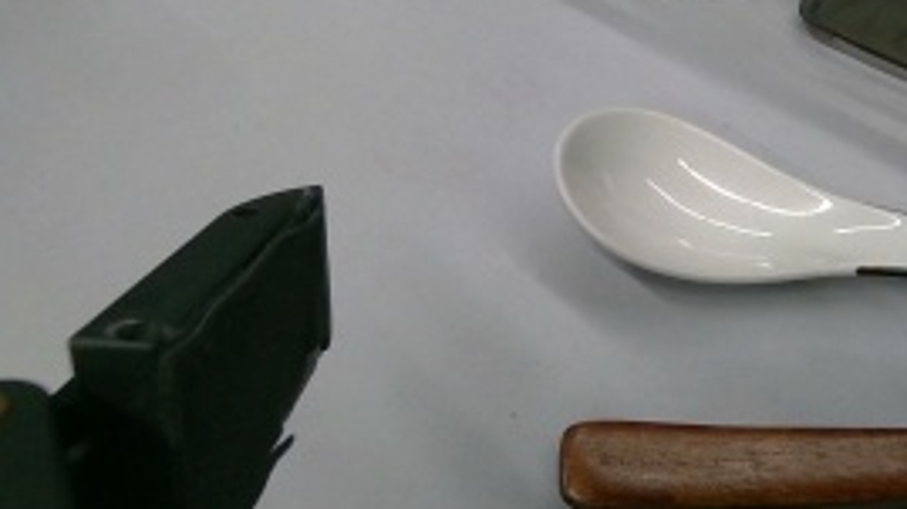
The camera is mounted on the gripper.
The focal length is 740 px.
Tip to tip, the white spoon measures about 67 millimetres.
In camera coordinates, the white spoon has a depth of 166 millimetres.
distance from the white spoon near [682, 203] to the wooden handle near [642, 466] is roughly 59 millimetres
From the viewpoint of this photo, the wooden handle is 130 millimetres away.
